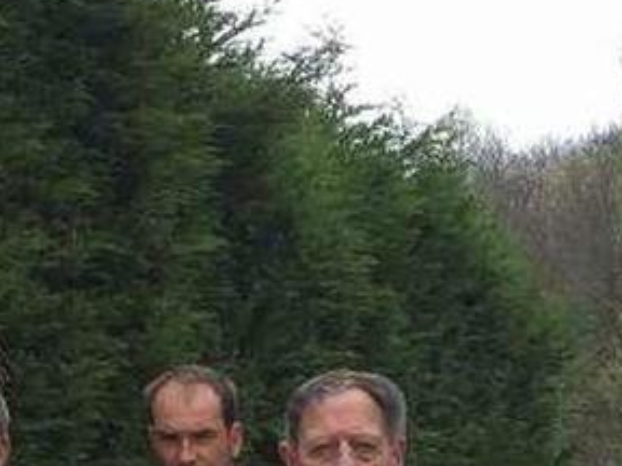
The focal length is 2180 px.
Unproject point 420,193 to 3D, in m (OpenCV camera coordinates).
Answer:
(0.90, -0.33, 18.36)

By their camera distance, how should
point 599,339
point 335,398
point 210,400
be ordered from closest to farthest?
1. point 335,398
2. point 210,400
3. point 599,339

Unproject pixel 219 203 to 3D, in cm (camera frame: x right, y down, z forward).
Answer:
(-52, -17, 1236)

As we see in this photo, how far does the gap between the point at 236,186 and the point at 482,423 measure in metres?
6.50

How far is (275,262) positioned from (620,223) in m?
30.0

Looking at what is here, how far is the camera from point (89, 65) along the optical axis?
9.91m

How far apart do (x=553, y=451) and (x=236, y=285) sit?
968 centimetres

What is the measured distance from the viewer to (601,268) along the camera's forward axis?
172 feet

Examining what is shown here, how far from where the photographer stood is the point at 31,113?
30.3 ft

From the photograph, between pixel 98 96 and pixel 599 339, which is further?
pixel 599 339

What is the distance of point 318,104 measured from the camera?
15.8 metres

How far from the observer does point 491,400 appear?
19.2 metres

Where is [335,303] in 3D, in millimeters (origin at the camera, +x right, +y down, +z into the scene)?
(153, 439, 13690)

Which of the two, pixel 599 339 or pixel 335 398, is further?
pixel 599 339

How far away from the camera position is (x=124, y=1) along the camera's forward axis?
32.5 feet

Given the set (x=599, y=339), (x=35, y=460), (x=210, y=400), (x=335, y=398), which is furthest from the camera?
(x=599, y=339)

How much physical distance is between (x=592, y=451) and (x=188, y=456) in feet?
122

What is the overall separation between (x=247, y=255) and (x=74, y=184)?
11.5 ft

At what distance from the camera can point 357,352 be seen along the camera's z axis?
14493 millimetres

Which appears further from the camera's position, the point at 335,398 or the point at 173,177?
the point at 173,177

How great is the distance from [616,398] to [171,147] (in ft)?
101

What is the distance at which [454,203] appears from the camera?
18909 mm

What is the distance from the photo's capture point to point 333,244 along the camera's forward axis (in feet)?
45.1
